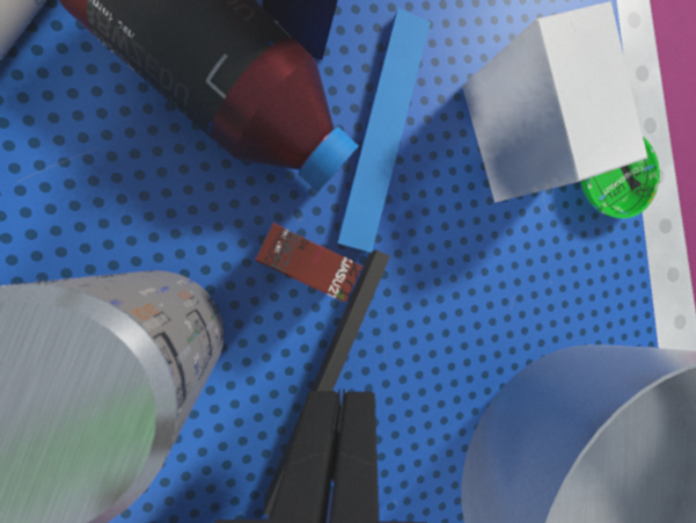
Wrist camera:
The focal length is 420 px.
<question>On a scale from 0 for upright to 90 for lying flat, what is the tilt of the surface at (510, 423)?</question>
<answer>9°</answer>
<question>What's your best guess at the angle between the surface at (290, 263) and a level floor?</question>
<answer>0°</answer>
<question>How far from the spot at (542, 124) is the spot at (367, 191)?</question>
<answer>9.3 centimetres</answer>
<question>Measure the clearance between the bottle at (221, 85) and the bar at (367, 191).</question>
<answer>1.1 centimetres</answer>
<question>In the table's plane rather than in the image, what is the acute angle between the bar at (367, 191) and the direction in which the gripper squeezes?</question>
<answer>76°</answer>
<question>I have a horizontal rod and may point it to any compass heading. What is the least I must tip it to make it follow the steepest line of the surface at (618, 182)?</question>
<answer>0°</answer>
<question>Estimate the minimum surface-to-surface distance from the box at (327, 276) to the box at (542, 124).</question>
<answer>10.3 centimetres</answer>
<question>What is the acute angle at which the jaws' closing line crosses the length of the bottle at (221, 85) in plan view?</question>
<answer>40°</answer>
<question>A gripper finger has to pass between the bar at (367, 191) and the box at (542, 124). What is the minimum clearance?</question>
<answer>3.0 centimetres</answer>
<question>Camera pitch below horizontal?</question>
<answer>80°</answer>
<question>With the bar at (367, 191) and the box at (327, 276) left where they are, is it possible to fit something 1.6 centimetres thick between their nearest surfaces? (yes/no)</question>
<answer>no</answer>
